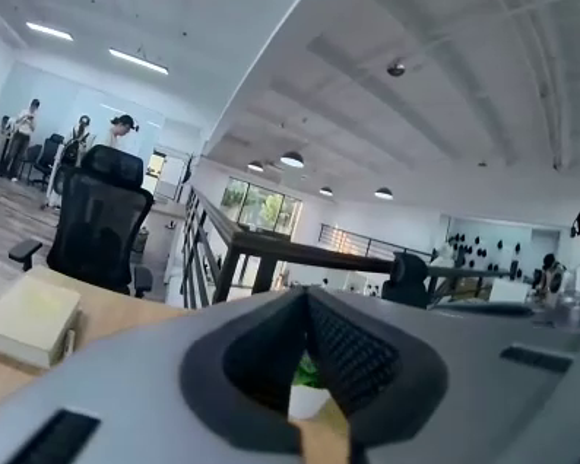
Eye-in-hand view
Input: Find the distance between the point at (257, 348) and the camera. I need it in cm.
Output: 8.4 cm.
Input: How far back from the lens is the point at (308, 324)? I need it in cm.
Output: 11.4 cm.
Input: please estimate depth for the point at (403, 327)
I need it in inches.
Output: 3.0 in.
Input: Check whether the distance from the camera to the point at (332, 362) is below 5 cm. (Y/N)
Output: N.
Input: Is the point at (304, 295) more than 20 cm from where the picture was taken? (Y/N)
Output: N.
